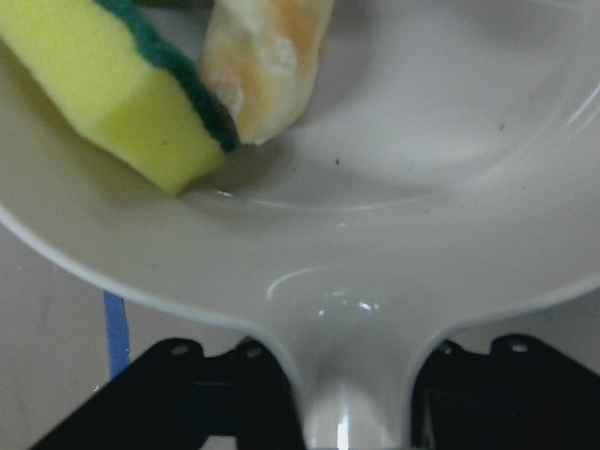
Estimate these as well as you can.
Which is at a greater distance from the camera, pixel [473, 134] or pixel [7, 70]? Pixel [473, 134] is the farther one.
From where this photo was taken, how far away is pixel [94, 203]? 5.6 in or so.
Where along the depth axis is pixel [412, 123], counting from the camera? It's 6.3 in away.
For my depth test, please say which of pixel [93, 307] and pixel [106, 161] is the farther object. pixel [93, 307]
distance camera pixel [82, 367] The depth is 7.9 in.
